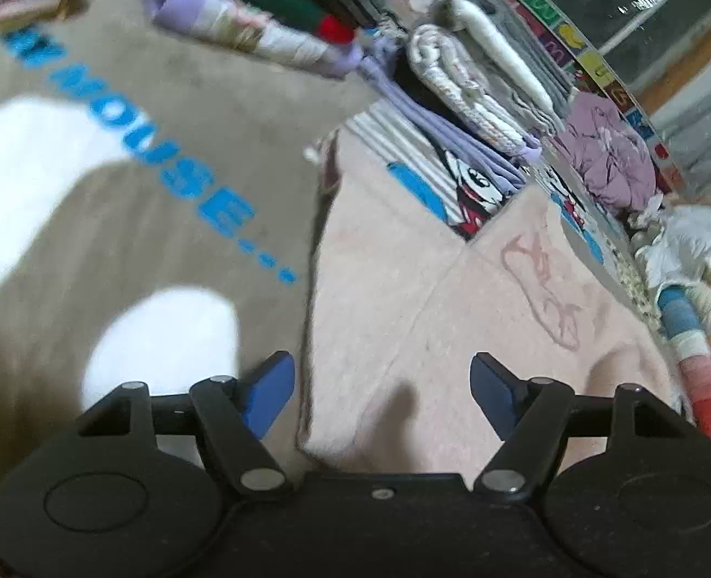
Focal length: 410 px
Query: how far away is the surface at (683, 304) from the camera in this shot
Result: It's 0.859 m away.
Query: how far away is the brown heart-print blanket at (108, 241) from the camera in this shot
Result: It's 0.147 m away.
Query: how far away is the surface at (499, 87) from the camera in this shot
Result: It's 0.430 m away.
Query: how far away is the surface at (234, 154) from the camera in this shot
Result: It's 0.223 m away.
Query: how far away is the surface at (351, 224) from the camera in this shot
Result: It's 0.241 m away.
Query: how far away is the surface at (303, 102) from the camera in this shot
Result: It's 0.310 m away.
